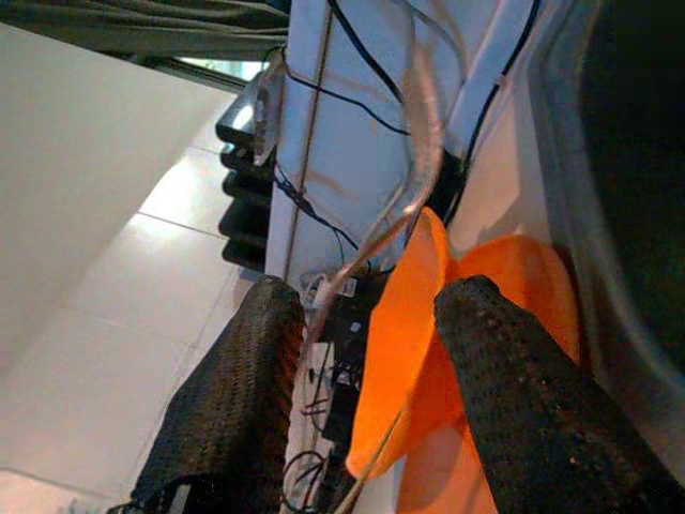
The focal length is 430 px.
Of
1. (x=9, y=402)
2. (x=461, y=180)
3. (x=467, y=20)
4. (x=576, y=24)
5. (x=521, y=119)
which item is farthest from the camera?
(x=9, y=402)

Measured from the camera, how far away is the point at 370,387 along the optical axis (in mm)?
381

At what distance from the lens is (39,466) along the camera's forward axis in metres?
0.731

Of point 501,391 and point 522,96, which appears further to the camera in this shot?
point 522,96

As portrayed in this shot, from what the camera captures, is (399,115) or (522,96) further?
(399,115)

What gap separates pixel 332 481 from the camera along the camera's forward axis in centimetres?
57.6

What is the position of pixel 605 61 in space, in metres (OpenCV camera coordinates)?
(0.185, -0.133, 0.298)

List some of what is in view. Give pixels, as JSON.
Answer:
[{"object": "blurred silver spoon", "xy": [423, 138]}]

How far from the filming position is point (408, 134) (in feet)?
1.725

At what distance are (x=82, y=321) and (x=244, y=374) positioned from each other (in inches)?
38.11

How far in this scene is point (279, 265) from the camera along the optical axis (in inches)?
31.15

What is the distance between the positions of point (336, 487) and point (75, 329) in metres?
0.633

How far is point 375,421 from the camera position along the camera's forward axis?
34.9cm

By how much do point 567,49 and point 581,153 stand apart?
0.115 m

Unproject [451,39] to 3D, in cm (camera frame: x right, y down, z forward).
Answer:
(11.6, -22.4, 45.0)

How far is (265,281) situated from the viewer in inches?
3.74

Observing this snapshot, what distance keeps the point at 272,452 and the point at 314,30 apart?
46.5cm

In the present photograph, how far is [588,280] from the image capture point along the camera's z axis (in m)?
0.205
